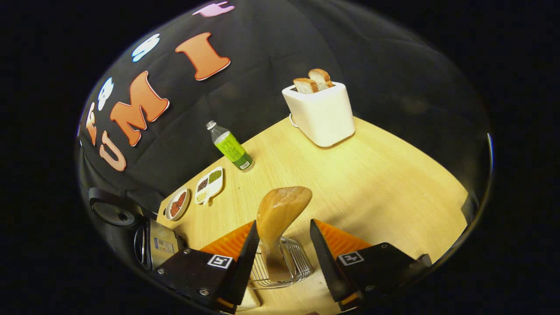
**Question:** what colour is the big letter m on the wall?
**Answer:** orange

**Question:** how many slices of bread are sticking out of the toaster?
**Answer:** two slices

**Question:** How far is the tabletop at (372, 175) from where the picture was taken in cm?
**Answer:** 23.1

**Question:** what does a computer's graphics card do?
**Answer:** it does the calculations needed to draw images and video on the screen.

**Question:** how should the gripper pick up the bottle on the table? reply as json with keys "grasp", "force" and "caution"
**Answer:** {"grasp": "close the fingers around the middle of the body from the side", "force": "gentle but firm", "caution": "keep it upright and don't squash the plastic"}

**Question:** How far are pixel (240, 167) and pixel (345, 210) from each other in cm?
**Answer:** 32.2

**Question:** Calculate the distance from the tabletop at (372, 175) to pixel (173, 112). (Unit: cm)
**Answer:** 72.6

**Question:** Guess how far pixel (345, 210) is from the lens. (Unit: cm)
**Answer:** 21.3

